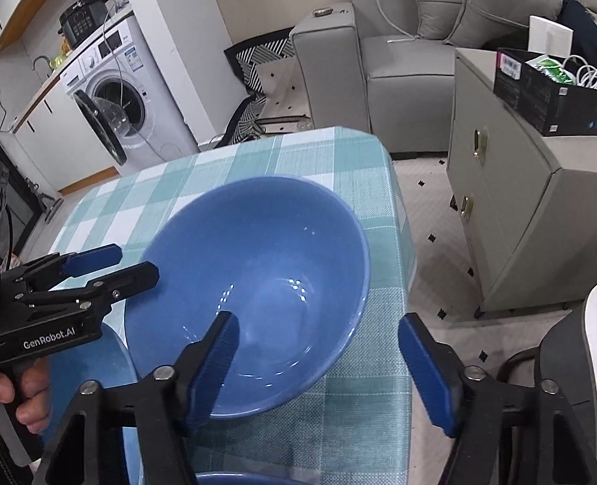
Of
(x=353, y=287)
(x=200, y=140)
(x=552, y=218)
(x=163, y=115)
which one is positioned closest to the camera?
(x=353, y=287)

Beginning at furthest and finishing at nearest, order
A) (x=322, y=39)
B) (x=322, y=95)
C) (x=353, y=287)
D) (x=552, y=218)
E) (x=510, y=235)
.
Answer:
(x=322, y=95), (x=322, y=39), (x=510, y=235), (x=552, y=218), (x=353, y=287)

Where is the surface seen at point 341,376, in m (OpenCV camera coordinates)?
(0.030, 0.099, 0.188)

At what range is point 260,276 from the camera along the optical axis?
22.9cm

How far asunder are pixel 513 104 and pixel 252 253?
0.368 m

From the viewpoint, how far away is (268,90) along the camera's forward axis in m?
1.521

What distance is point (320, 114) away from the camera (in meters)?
0.848

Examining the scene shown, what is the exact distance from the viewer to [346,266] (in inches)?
6.47

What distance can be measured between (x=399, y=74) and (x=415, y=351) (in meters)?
0.830

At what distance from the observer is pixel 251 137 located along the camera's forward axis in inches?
51.85

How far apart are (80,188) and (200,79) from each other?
1591 mm

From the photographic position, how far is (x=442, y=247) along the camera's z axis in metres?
0.712

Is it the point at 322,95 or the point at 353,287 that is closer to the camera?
the point at 353,287

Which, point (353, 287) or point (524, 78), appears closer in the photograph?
point (353, 287)

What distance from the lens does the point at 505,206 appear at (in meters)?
0.348

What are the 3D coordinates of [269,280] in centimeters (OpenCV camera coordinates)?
(-2.3, 3.0, 22.6)

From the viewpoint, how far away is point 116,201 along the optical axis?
45.3 cm

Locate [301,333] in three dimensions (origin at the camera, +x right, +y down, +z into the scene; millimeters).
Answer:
(2, 65, 194)

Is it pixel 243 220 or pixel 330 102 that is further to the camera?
pixel 330 102

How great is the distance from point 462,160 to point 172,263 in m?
0.620

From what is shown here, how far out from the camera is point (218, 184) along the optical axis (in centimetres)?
37.3

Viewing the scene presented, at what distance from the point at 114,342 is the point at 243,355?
0.098m

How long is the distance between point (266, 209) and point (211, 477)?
182 mm
